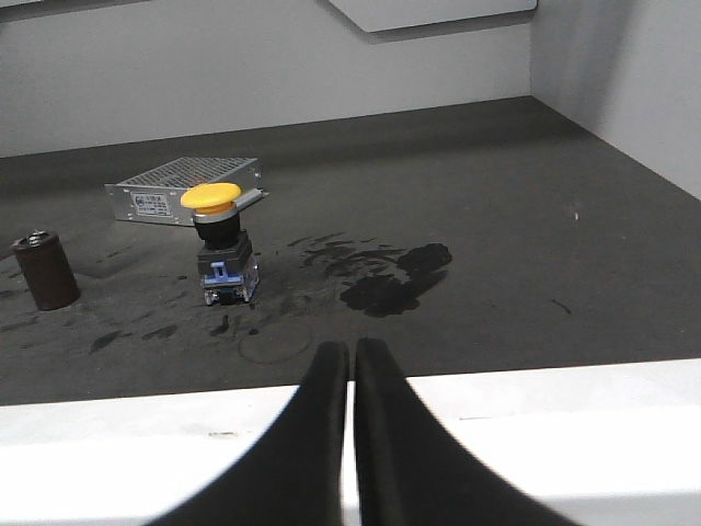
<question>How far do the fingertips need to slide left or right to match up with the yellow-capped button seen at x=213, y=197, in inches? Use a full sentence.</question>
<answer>The side-to-side move that centers the gripper on the yellow-capped button seen at x=213, y=197 is 3.3 inches to the left.</answer>
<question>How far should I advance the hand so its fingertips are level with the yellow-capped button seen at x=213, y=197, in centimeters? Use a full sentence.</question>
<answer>Looking down the gripper's axis, the fingertips are behind the yellow-capped button seen at x=213, y=197 by 22.8 centimeters.</answer>
